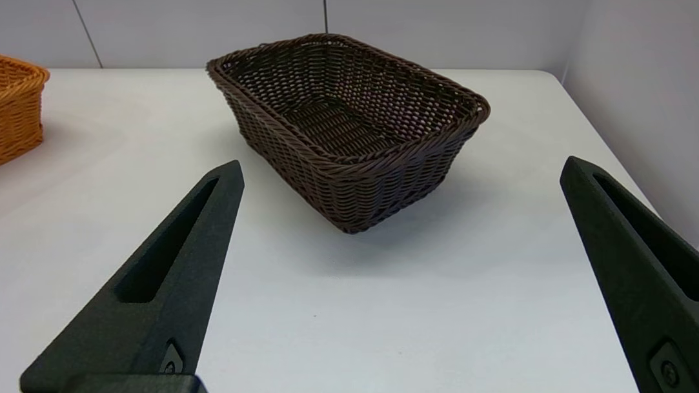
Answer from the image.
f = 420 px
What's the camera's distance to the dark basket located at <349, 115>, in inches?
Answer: About 20.8 in.
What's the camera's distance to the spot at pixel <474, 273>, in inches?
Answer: About 13.3 in.
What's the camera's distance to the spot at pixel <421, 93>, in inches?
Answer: About 17.6 in.
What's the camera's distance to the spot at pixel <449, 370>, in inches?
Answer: About 10.8 in.
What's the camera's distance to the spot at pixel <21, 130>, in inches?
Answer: About 19.2 in.
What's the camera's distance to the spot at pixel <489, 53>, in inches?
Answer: About 25.5 in.
